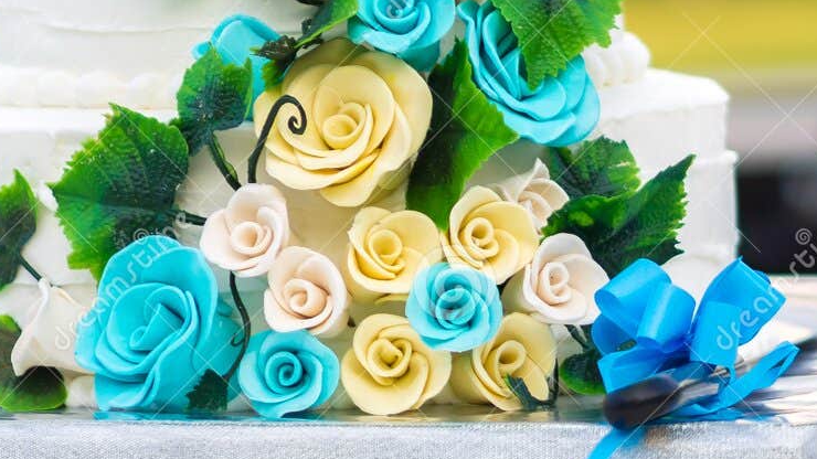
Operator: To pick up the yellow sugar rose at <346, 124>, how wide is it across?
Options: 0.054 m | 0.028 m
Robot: 0.054 m
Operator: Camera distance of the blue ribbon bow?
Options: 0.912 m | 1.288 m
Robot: 0.912 m
